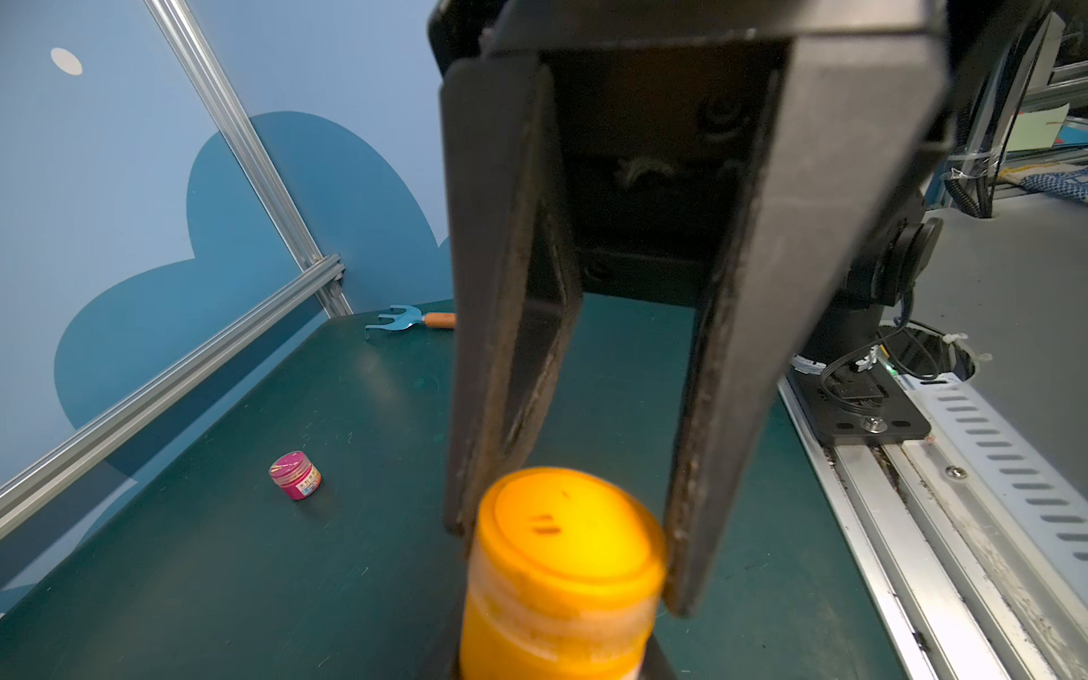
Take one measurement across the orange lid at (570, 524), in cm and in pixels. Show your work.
True size ≈ 2.3 cm
Edges: (569, 470), (572, 606)
Size in the image = √((572 − 569)² + (606 − 470)²) = 136 px
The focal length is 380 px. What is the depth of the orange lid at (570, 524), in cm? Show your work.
Depth = focal length × true size / size in the image = 380 × 2.3 / 136 = 6.4 cm
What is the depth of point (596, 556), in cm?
6.1
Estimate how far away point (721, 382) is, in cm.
6.2
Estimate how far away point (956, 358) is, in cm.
32.1
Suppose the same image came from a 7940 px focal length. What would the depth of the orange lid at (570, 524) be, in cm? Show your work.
Depth = focal length × true size / size in the image = 7940 × 2.3 / 136 = 134.3 cm
